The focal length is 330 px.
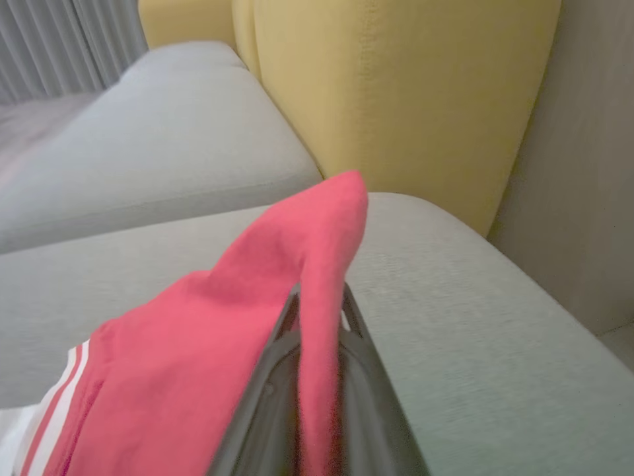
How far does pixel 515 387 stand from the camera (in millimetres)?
188

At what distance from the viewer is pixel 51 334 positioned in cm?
22.3

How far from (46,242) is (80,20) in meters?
3.281

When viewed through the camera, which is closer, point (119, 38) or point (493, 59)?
point (493, 59)

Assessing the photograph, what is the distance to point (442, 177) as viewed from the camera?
0.530m

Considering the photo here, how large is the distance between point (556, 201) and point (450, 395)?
466 millimetres

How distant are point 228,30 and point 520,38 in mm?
2331

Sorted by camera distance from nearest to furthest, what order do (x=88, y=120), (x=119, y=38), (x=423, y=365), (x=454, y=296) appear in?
(x=423, y=365)
(x=454, y=296)
(x=88, y=120)
(x=119, y=38)

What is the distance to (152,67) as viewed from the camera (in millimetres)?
1383

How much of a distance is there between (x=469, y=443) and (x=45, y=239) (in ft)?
1.860

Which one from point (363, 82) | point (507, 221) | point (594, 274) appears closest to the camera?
point (363, 82)

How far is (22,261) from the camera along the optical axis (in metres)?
0.297

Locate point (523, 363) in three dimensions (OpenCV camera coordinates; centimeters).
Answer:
(13.3, 8.1, 20.1)

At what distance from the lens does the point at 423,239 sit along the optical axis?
33.6 cm

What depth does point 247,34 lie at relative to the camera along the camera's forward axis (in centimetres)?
140.6

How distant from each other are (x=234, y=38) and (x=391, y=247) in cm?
248.9

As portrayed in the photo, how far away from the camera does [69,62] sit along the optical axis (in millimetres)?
2839

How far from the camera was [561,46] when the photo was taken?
455 millimetres

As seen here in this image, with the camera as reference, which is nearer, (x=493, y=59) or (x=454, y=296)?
(x=454, y=296)

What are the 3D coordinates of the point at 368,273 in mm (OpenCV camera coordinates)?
(45, 32, 288)

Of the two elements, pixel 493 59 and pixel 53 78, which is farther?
pixel 53 78

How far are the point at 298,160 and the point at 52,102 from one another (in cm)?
325.7

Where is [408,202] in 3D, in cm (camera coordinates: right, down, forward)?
(11.3, -4.3, 40.8)
